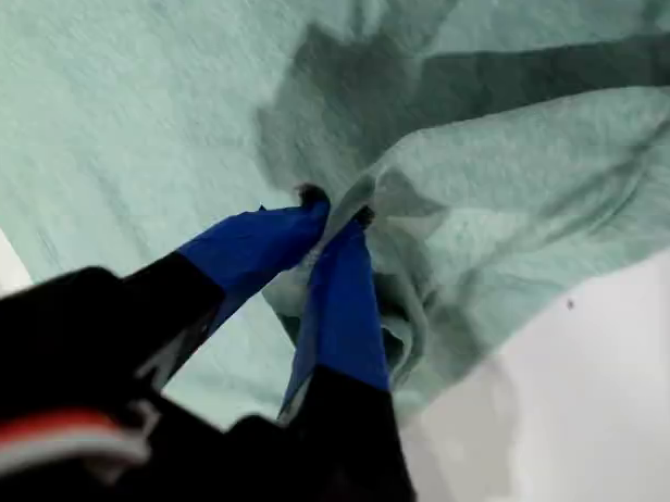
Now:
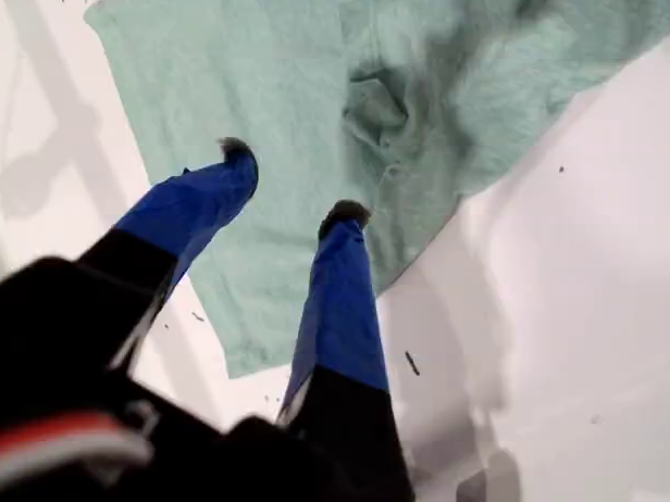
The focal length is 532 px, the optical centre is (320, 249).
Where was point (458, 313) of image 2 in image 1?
[411, 453]
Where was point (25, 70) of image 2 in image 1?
out of view
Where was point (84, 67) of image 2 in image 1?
out of view
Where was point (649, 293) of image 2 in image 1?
[643, 436]
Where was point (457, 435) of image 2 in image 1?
out of view
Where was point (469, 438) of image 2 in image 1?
out of view
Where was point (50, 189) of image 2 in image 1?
out of view
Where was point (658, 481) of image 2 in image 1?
out of view
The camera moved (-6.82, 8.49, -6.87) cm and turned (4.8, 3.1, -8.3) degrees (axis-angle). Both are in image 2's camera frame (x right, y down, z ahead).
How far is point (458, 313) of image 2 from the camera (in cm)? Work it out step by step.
Match in image 1: (411, 453)
Lens distortion: small
Without the rotation = (411, 453) rotated by (-4.8, -3.1, 8.3) degrees = (350, 514)
Parallax in y = 514 − 313 = 201 px
Pixels from centre = 514 − 249 = 265 px
Depth = (focal length × move down − pixels from centre × move ahead) / parallax = (532 × 8.49 − 265 × (-6.87)) / 201 = (4516.68 − (-1820.55)) / 201 = 6337.23 / 201 = 31.5 cm
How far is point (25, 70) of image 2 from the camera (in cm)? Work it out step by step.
Match in image 1: out of view, so can't triangulate
Depth ≈ 37.3 cm
